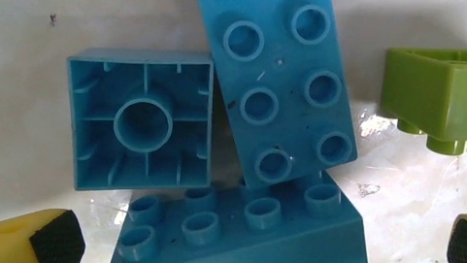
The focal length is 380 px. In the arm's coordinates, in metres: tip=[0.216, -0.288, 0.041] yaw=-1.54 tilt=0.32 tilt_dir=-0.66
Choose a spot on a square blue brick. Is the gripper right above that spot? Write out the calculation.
Square blue brick: pixel (142, 120)
Going straight down, the gripper lands at: (261, 225)
Offset right in the picture ~ -0.028 m
Offset up in the picture ~ 0.025 m
Picture right, in the arm's axes = (cos(yaw), sin(yaw)) = (cos(-1.54), sin(-1.54)) = (0.031, -1.000)
Picture up, in the arm's axes = (-sin(yaw), cos(yaw)) = (1.000, 0.031)
Move = offset right * picture right + offset up * picture up = -0.028 * (0.031, -1.000) + 0.025 * (1.000, 0.031) = (0.024, 0.029) m
New position = tip + move = (0.216, -0.288) + (0.024, 0.029) = (0.240, -0.259) m
Distance to move = sqrt(0.024**2 + 0.029**2) = 0.038 m
Lined up (within 0.02 m)? 0.038 >= 0.02, so no
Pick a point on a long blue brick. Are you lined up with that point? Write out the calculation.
Long blue brick: pixel (277, 59)
Going straight down, the gripper lands at: (261, 225)
Offset right in the picture ~ 0.004 m
Offset up in the picture ~ 0.041 m
Picture right, in the arm's axes = (cos(yaw), sin(yaw)) = (cos(-1.54), sin(-1.54)) = (0.031, -1.000)
Picture up, in the arm's axes = (-sin(yaw), cos(yaw)) = (1.000, 0.031)
Move = offset right * picture right + offset up * picture up = 0.004 * (0.031, -1.000) + 0.041 * (1.000, 0.031) = (0.041, -0.003) m
New position = tip + move = (0.216, -0.288) + (0.041, -0.003) = (0.257, -0.291) m
Distance to move = sqrt(0.041**2 + (-0.003)**2) = 0.041 m
Lined up (within 0.02 m)? 0.041 >= 0.02, so no
